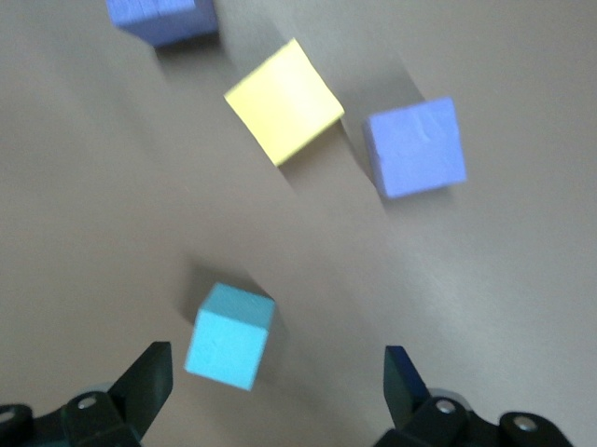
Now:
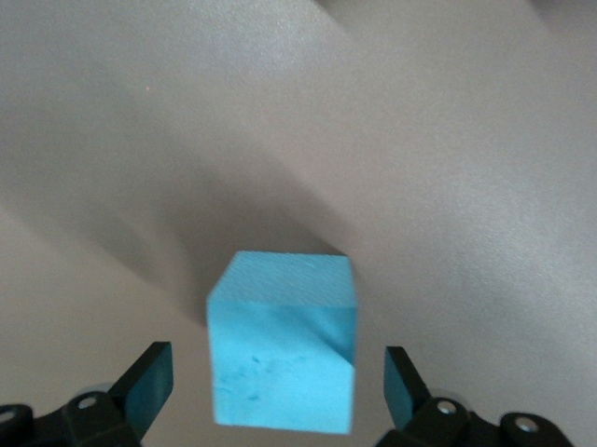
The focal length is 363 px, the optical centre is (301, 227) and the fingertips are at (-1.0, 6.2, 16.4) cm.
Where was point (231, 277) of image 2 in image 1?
[212, 299]
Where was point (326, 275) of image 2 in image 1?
[259, 309]
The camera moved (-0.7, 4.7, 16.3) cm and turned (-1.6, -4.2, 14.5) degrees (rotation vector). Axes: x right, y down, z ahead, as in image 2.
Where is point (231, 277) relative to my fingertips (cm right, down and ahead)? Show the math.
In image 1: (212, 299)
Lens distortion: small
Without the rotation = (212, 299) rotated by (1.6, 4.2, -14.5) degrees = (259, 304)
Parallax in x = 259 - 231 = 28 px
Pixels from centre = 259 - 301 = -42 px
Depth = (focal length * move right - pixels from centre * move ahead) / parallax = (363 * (-0.7) - (-42) * 16.3) / 28 = (-254.1 - (-684.6)) / 28 = 430.5 / 28 = 15.4 cm
Right of the camera = (x - centre x) * depth / focal length = (231 - 301) * 15.4 / 363 = -3.0 cm
Down from the camera = (y - centre y) * depth / focal length = (277 - 227) * 15.4 / 363 = 2.1 cm
Offset = (right, down, depth) - fingertips = (-3.0, 2.1, 15.4) - (-1.0, 6.2, 16.4) = (-2.0, -4.1, -1.0) cm
Would the fingertips close on that exact spot? no
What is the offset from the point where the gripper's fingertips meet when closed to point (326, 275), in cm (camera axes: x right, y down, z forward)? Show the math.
In image 1: (259, 309)
Lens distortion: small
Without the rotation = (259, 309) rotated by (1.6, 4.2, -14.5) degrees = (306, 303)
Parallax in y = 303 - 275 = 28 px
Pixels from centre = 303 - 227 = 76 px
Depth = (focal length * move down - pixels from centre * move ahead) / parallax = (363 * 4.7 - 76 * 16.3) / 28 = (1706.1 - 1238.8) / 28 = 467.3 / 28 = 16.7 cm
Right of the camera = (x - centre x) * depth / focal length = (326 - 301) * 16.7 / 363 = 1.2 cm
Down from the camera = (y - centre y) * depth / focal length = (275 - 227) * 16.7 / 363 = 2.2 cm
Offset = (right, down, depth) - fingertips = (1.2, 2.2, 16.7) - (-1.0, 6.2, 16.4) = (2.2, -4.0, 0.3) cm
Would the fingertips close on that exact spot? no
